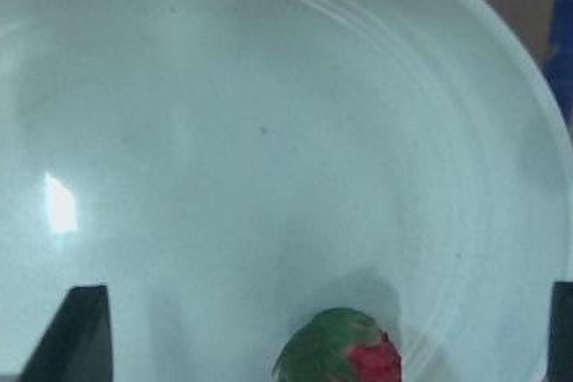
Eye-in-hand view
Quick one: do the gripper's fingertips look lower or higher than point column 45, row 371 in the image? The gripper's fingertips are higher in the image.
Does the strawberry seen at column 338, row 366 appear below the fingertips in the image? Yes.
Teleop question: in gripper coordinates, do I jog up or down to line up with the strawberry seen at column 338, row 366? To aim directly at the strawberry seen at column 338, row 366, the end effector must shift, in its own frame, down.
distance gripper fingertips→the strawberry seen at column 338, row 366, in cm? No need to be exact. The fingertips are 4 centimeters from the strawberry seen at column 338, row 366.
